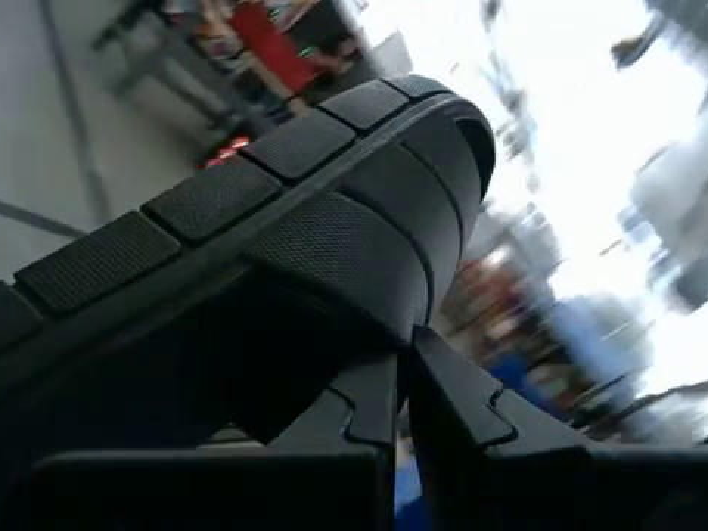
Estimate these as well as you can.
**Question:** Camera-to-surface at x=400, y=143 range? (Unit: metres) Return JSON.
**Answer:** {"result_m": 0.133}

**Question:** quick check: the surface at x=301, y=165 or the surface at x=338, y=425 closer to cam? Return JSON.
**Answer:** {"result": "surface at x=338, y=425"}

**Question:** Please tell me the depth of the surface at x=260, y=160 as seen from the camera. (Unit: metres) Return JSON.
**Answer:** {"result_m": 0.119}

**Question:** Let me know the depth of the surface at x=84, y=177. (Unit: metres) Return JSON.
**Answer:** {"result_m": 1.864}

**Question:** From the surface at x=338, y=425, how far is the surface at x=301, y=165? (Unit: metres) Return JSON.
**Answer:** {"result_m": 0.074}

**Question:** Let me know the depth of the surface at x=154, y=244. (Unit: metres) Return JSON.
**Answer:** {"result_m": 0.100}

**Question:** Say the depth of the surface at x=27, y=285. (Unit: metres) Return JSON.
**Answer:** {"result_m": 0.092}

